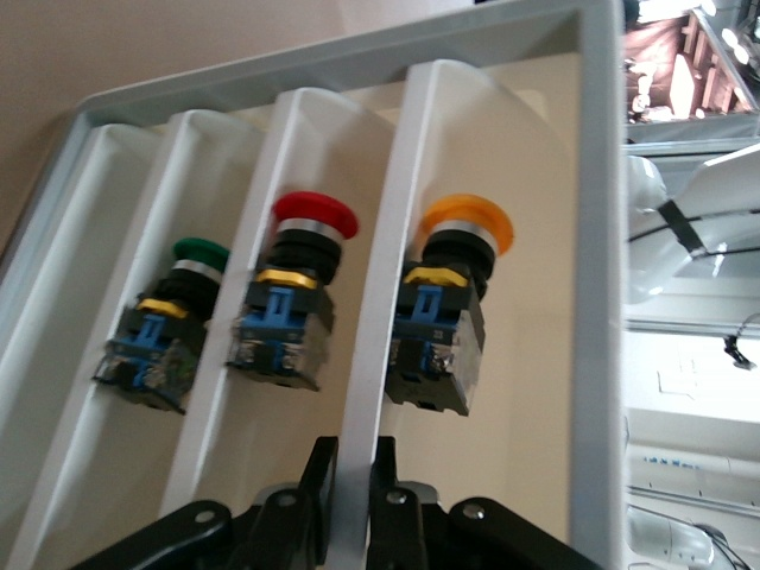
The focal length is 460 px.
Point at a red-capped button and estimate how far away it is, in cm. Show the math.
Location: (317, 207)
Opposite edges: (277, 201), (358, 222)
Span in the image = sqrt((358 - 277)^2 + (222 - 201)^2) = 84 px
Physical span ≈ 3.5 cm
Distance = focal length * physical span / span in the image = 460 * 3.5 / 84 = 19.2 cm
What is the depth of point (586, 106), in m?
0.15
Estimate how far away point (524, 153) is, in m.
0.20
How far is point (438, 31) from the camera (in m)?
0.18
